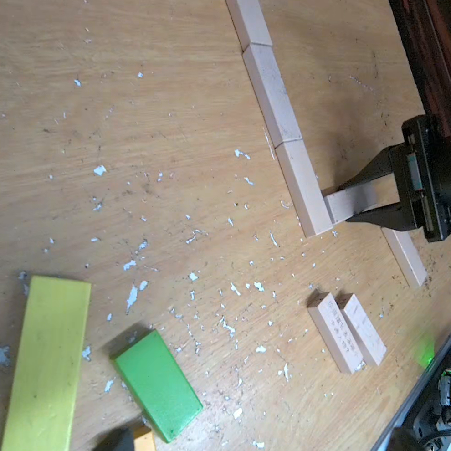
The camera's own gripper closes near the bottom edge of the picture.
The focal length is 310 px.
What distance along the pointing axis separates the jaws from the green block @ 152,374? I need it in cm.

8.0cm

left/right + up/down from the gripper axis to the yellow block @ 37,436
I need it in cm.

10.8cm to the left and 5.2cm down

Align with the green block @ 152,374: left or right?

left

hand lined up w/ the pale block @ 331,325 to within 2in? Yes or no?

no

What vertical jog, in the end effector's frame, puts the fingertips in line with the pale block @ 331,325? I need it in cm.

8.8cm down

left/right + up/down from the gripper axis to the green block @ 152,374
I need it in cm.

6.1cm to the left and 5.2cm down

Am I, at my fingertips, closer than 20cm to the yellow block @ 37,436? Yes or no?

yes

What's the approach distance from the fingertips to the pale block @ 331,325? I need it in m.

0.176m

